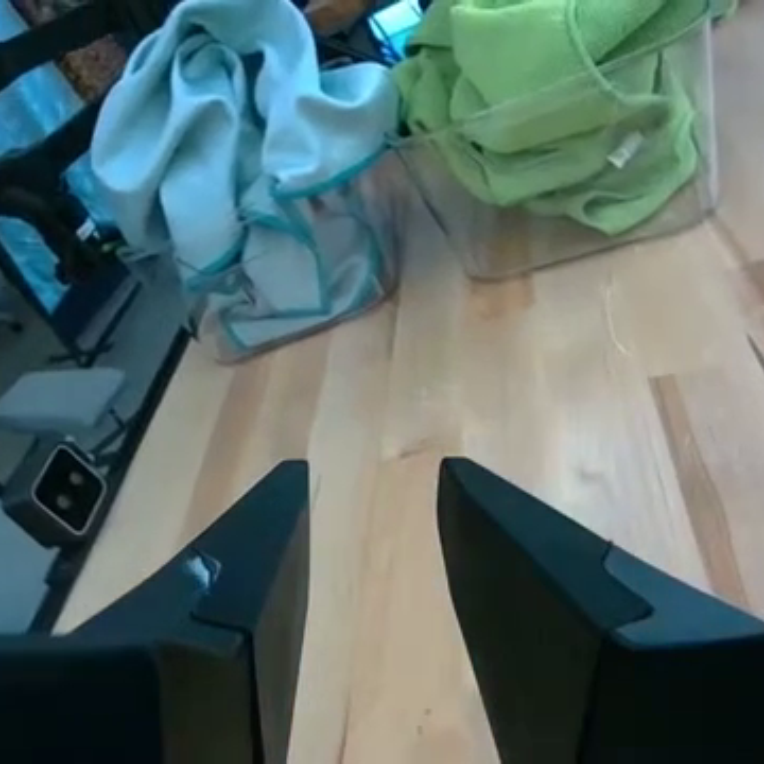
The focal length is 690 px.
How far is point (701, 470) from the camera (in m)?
0.265
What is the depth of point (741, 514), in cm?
24.5
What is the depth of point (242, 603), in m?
0.062
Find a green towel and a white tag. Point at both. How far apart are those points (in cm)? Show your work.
Green towel: at (580, 151), depth ≈ 36.2 cm
White tag: at (622, 155), depth ≈ 36.4 cm
Gap in the image plane ≈ 2.3 cm
Depth gap = 36.4 - 36.2 = 0.2 cm
Distance = sqrt(gap in the image plane^2 + depth gap^2) = sqrt(2.3^2 + 0.2^2) = 2.3 cm
